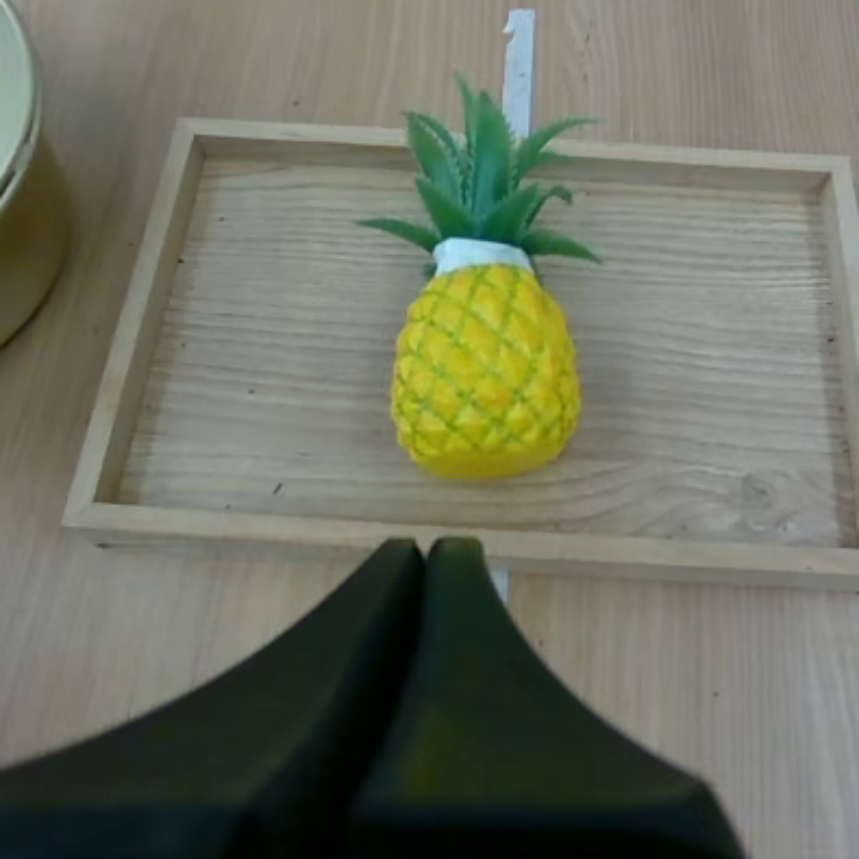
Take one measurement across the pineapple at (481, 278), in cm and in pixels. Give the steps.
True size ≈ 12.8 cm
Endpoints: (469, 89), (494, 478)
Size in the image = √((494 − 469)² + (478 − 89)²) = 390 px
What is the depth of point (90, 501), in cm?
26.4
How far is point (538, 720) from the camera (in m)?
0.068
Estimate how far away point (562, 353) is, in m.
0.252
